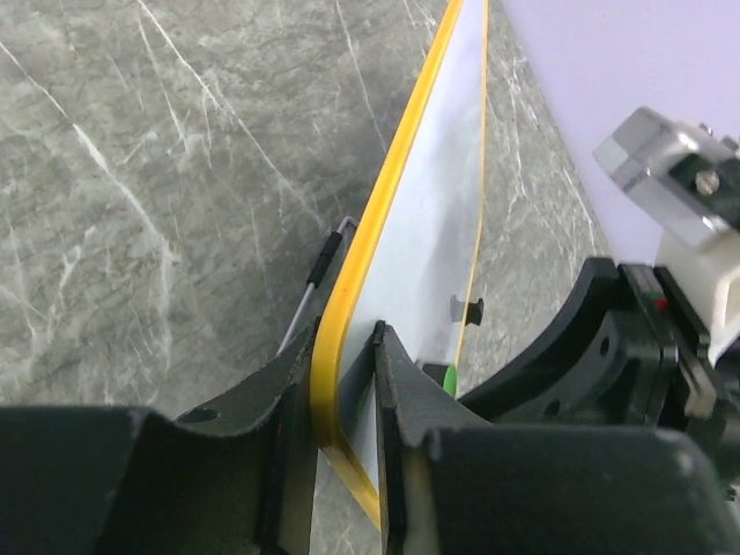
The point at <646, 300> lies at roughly 15.8 centimetres from the camera.
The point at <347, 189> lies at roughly 40.8 centimetres from the camera.
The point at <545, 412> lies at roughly 17.5 centimetres from the camera.
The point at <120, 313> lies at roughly 27.3 centimetres from the camera.
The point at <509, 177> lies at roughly 58.7 centimetres from the camera.
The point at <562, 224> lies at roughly 65.3 centimetres from the camera.
